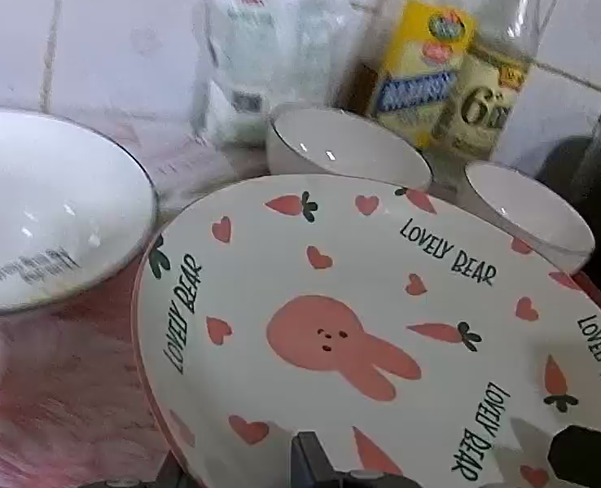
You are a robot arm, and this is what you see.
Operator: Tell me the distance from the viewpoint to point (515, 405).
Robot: approximately 21.2 cm
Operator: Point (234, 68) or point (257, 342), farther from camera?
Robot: point (234, 68)
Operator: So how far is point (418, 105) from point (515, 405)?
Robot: approximately 34.9 cm
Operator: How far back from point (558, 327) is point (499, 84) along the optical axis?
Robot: approximately 28.5 cm
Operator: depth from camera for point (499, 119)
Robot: approximately 54.8 cm
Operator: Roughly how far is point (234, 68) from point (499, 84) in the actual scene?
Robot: approximately 24.0 cm
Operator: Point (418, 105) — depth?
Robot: approximately 51.1 cm
